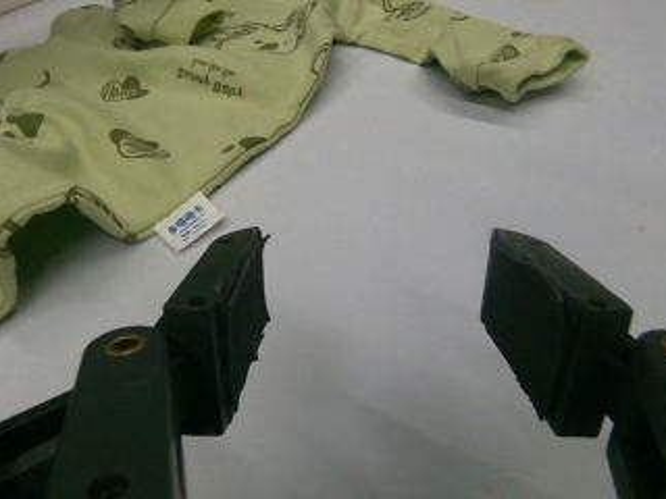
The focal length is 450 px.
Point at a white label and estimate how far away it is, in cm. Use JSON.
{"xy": [188, 221], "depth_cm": 19.3}
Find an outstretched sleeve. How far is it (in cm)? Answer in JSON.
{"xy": [510, 57], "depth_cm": 23.8}
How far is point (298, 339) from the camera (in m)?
0.152
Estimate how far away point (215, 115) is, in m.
0.249
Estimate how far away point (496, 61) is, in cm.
23.6
